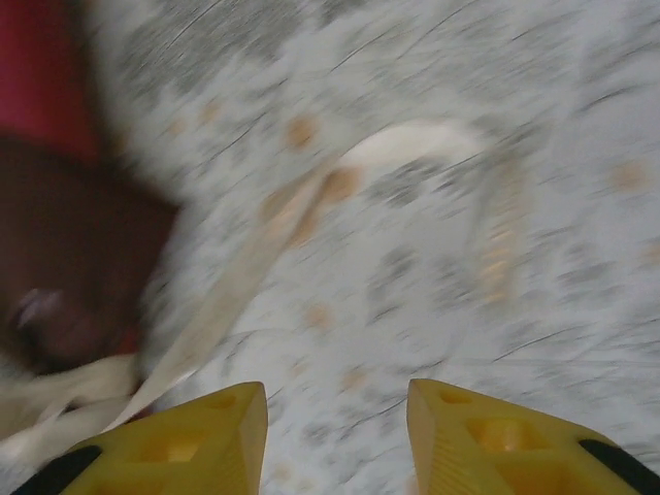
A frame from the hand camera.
Which is the far one, the ribbon seen at (237, 278) or pixel (477, 361)?
[A] the ribbon seen at (237, 278)
[B] pixel (477, 361)
Answer: [A] the ribbon seen at (237, 278)
Which is the far one, pixel (122, 381) or pixel (630, 58)?
[A] pixel (630, 58)
[B] pixel (122, 381)
Answer: [B] pixel (122, 381)
